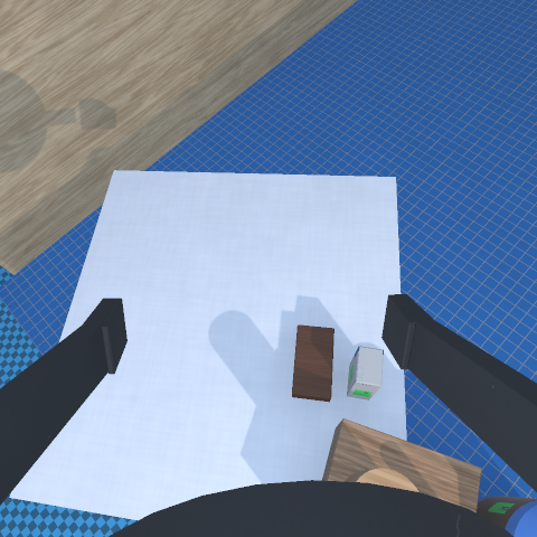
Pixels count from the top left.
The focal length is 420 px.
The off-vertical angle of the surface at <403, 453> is 90°.
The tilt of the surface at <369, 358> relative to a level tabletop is 0°.
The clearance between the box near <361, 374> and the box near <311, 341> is 0.6 in.
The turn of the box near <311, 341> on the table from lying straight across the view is 84°.
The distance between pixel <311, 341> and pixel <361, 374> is 2.8 in.
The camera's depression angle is 63°.
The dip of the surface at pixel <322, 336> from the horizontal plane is 0°.
